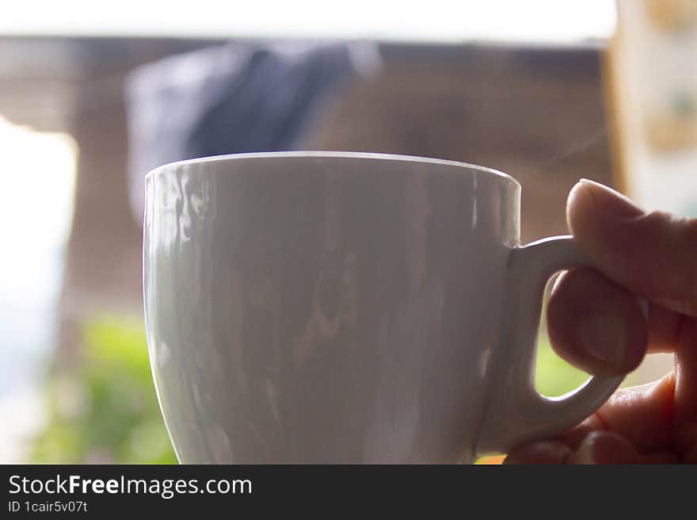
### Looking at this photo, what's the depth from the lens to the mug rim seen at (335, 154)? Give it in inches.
Its depth is about 7.5 in.

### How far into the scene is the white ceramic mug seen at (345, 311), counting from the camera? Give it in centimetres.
Estimated at 19.0 cm.

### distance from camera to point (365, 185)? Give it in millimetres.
Around 190 mm.

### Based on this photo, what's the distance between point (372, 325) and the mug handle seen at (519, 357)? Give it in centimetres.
4.0 cm

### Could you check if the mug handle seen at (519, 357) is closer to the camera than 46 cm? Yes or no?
Yes

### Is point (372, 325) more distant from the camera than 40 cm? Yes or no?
No

